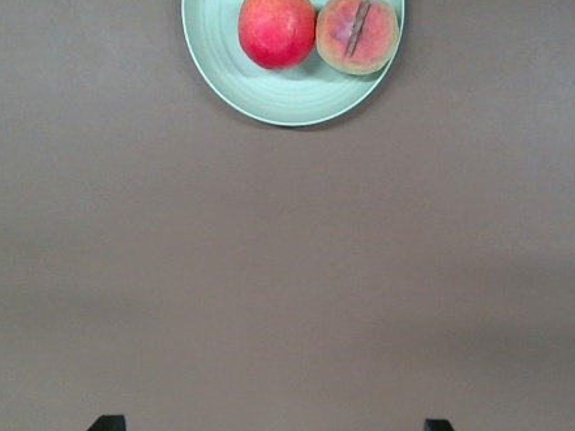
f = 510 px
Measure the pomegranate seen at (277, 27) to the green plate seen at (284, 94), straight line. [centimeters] Straight line: 7.8 centimeters.
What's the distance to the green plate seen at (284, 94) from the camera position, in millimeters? About 551 millimeters from the camera.
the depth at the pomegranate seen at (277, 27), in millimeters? 489 millimeters or so.
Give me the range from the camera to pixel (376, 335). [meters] I'd say 0.589 meters.
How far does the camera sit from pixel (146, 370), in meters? Approximately 0.627 meters.
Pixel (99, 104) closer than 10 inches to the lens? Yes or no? no
